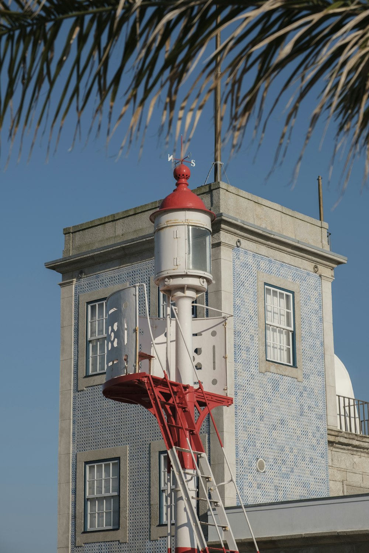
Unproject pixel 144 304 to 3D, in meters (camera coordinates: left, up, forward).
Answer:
(0.82, -0.58, 19.31)

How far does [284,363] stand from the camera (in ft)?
61.8

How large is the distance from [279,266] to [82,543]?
6.86 metres

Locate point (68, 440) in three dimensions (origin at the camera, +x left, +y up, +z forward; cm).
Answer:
(242, -341, 1942)

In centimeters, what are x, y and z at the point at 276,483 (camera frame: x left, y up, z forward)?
(-176, -395, 1783)

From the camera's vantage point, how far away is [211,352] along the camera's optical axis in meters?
13.3

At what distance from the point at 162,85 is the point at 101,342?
629 inches

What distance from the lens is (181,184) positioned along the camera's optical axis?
1325 cm

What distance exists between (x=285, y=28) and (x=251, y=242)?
15366 mm

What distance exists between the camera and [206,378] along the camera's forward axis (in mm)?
13344

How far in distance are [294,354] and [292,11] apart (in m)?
15.8

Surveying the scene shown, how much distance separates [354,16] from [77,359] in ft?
54.7

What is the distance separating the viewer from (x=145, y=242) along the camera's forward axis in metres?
19.1

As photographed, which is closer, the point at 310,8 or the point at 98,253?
the point at 310,8

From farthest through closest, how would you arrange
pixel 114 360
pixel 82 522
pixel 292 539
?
pixel 82 522, pixel 292 539, pixel 114 360

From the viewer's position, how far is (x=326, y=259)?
20.4m

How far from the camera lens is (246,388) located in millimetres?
17828

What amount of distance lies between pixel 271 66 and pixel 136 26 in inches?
21.1

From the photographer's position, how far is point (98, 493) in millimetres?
18641

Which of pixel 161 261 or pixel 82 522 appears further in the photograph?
pixel 82 522

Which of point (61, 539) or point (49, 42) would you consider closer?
point (49, 42)

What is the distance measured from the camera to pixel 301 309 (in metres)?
19.5

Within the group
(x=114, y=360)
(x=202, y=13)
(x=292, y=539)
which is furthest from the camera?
(x=292, y=539)
